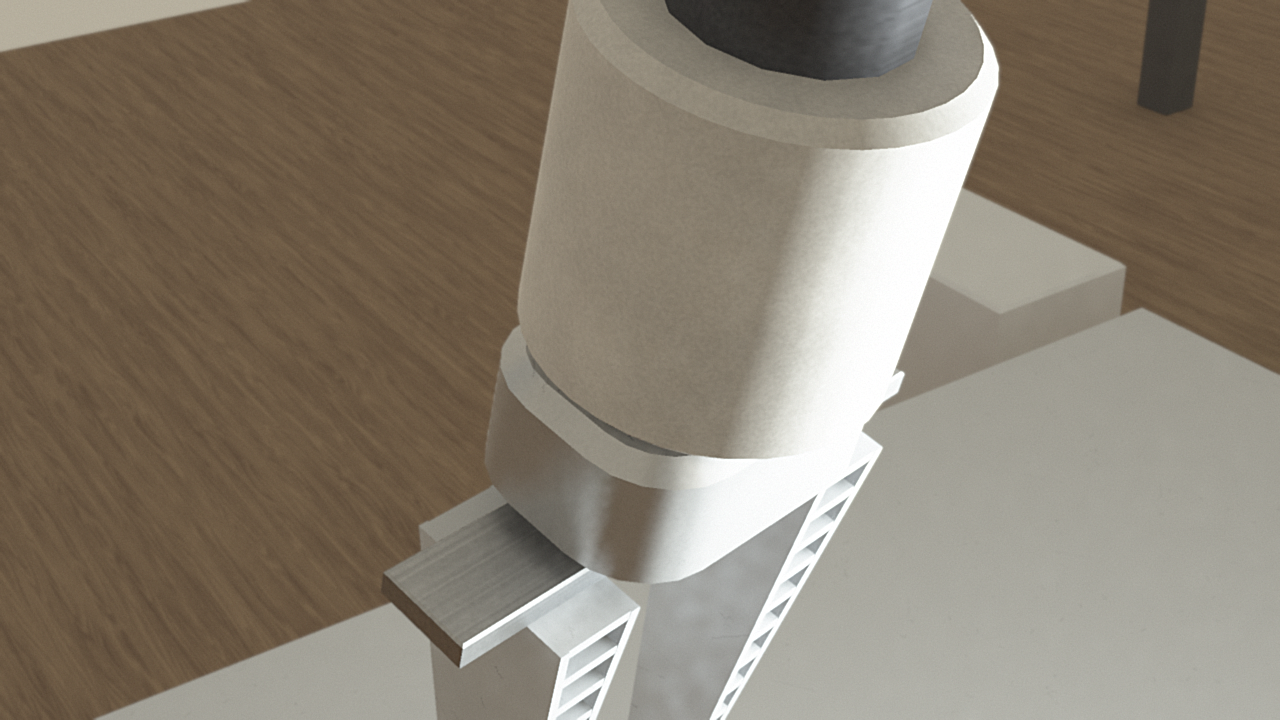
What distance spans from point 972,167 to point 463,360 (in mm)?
1140

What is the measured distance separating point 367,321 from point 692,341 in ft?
8.503

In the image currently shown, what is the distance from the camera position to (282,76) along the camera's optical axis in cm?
382.5

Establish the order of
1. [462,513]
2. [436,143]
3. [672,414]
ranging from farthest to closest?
[436,143], [462,513], [672,414]

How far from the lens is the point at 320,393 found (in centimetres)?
261.6

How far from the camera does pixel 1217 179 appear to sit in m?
3.215

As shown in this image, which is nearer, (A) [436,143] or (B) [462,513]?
(B) [462,513]

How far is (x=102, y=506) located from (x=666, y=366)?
2.233 m

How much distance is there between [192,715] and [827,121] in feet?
2.624

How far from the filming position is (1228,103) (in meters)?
3.542

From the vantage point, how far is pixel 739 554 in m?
0.358

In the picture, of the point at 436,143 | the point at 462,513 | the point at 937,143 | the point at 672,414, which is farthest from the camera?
the point at 436,143

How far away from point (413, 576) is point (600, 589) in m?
0.034

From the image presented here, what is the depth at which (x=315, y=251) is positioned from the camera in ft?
9.995

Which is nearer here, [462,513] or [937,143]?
[937,143]

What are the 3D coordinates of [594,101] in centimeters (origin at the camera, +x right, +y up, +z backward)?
(-0.7, 3.7, -25.1)

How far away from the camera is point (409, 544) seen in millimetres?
2270

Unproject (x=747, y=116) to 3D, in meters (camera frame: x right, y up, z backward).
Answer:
(0.015, 0.033, -0.237)

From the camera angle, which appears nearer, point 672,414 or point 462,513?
point 672,414

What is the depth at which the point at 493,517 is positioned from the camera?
30.3 centimetres

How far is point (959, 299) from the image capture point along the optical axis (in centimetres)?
163.9

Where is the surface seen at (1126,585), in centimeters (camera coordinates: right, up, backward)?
(28.8, -13.4, -103.6)

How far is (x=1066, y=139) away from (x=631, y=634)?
102.39 inches
